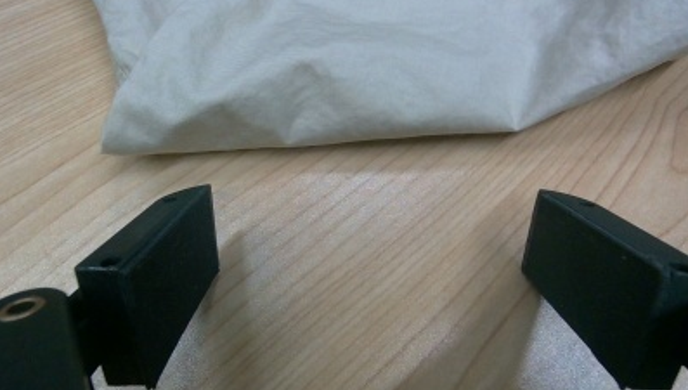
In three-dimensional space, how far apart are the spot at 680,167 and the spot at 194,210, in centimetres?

13.9cm

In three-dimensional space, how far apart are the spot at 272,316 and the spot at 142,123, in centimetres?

6.3cm

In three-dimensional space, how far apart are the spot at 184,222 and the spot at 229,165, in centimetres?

4.2cm

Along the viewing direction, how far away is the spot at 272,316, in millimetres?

94mm

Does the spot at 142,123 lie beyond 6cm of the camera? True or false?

true

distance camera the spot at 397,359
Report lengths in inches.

3.6in

